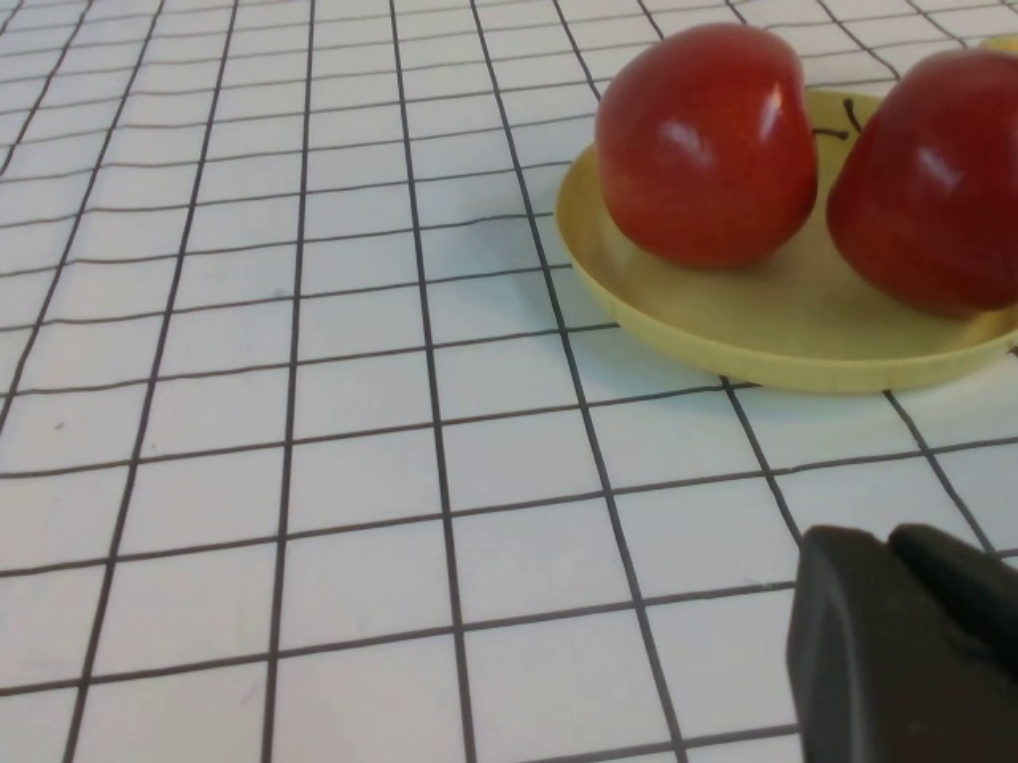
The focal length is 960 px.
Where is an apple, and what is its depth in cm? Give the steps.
Position in the image: (707, 143)
Edges: (598, 162), (811, 135)
Size in the image = sqrt((811 - 598)**2 + (162 - 135)**2) = 215 px
Real size ~ 7.1 cm
Distance = focal length * real size / size in the image = 960 * 7.1 / 215 = 31.7 cm
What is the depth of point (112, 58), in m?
0.55
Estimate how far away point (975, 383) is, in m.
0.31
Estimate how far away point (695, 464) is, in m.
0.29
